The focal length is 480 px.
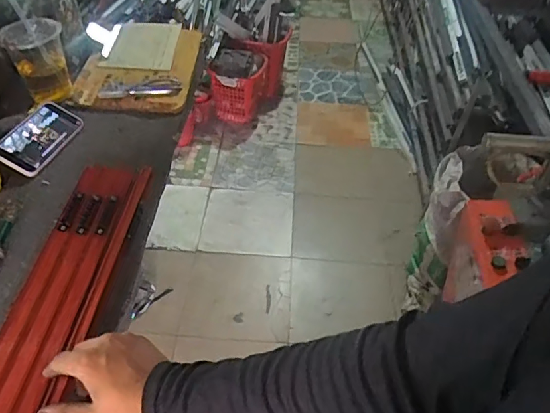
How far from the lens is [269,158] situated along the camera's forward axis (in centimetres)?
252.5

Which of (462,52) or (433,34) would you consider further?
(433,34)

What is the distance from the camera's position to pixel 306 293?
1946 millimetres

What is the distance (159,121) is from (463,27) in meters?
1.513

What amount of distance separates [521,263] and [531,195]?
23.2cm

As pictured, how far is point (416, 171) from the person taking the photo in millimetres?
2566

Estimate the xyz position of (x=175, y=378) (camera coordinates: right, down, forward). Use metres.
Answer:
(-0.101, 0.174, 0.484)

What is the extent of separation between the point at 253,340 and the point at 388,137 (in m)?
1.543

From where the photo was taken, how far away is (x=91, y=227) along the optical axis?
0.711 m

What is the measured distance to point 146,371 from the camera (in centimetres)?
49.1

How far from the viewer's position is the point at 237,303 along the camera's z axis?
188.4cm

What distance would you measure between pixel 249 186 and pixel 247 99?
51.0 centimetres

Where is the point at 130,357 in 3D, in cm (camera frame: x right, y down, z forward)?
(-15.1, 15.7, 49.6)

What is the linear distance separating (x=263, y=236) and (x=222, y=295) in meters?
0.364

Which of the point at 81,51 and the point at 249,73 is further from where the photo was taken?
the point at 249,73

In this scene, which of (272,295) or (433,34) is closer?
(272,295)

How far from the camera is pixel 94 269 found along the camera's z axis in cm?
65.2

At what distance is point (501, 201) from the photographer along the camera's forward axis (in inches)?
48.80

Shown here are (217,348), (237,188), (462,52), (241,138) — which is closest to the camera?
(217,348)

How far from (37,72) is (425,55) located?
216.9 centimetres

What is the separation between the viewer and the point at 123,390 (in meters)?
0.470

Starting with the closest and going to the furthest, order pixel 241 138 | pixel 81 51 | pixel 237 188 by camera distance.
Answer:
pixel 81 51, pixel 237 188, pixel 241 138

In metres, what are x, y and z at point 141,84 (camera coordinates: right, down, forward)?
(-0.275, -0.251, 0.980)
